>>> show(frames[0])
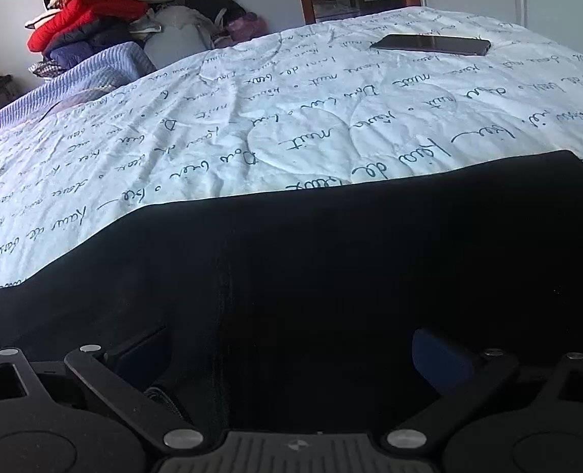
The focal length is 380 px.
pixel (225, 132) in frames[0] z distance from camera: 35.3 cm
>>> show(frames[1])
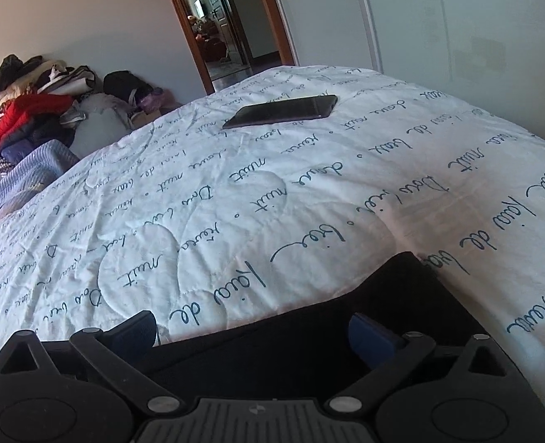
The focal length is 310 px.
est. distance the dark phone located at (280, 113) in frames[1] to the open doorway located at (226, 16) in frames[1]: 417.7 cm
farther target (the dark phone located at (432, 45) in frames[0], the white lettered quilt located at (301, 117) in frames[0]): The dark phone
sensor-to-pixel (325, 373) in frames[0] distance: 14.7 cm
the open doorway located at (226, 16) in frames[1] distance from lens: 356.1 cm
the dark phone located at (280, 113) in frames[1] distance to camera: 41.6 cm
